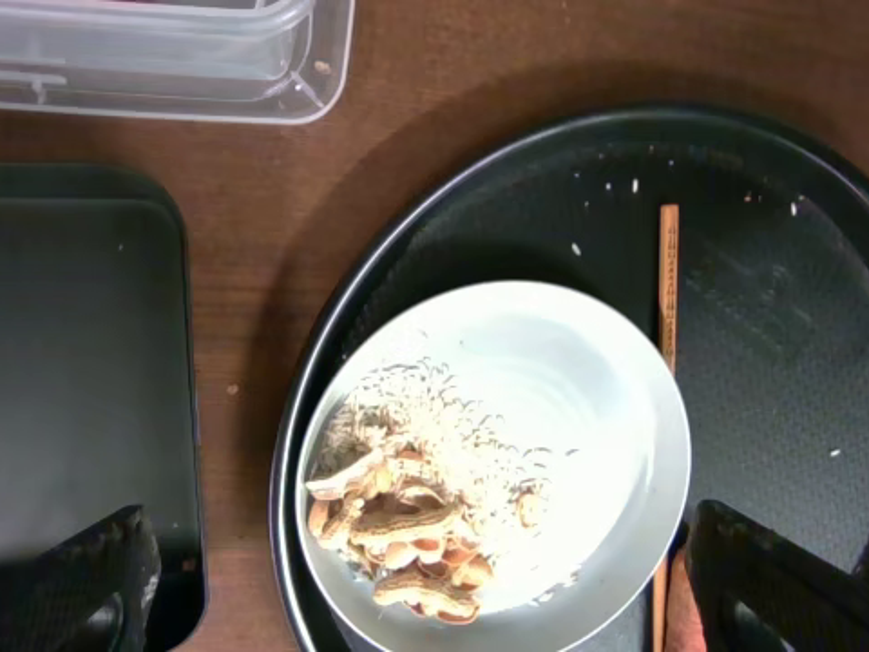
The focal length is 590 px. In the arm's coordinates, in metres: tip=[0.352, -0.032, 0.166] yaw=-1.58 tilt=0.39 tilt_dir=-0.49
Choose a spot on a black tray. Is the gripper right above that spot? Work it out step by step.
Black tray: pixel (821, 379)
Going straight down, the gripper lands at: (355, 364)
Error right in the image ≈ 0.252 m
Error up in the image ≈ -0.019 m
Image right, in the arm's axes = (cos(yaw), sin(yaw)) = (cos(-1.58), sin(-1.58)) = (-0.009, -1.000)
Image up, in the arm's axes = (-sin(yaw), cos(yaw)) = (1.000, -0.009)
Move = error right · image right + error up · image up = 0.252 · (-0.009, -1.000) + (-0.019) · (1.000, -0.009) = (-0.021, -0.252) m
Goal = tip + move = (0.352, -0.032) + (-0.021, -0.252) = (0.331, -0.284) m
Distance to move = √((-0.021)² + (-0.252)²) = 0.253 m
Lined up (within 0.02 m)? 0.253 ≥ 0.02, so no
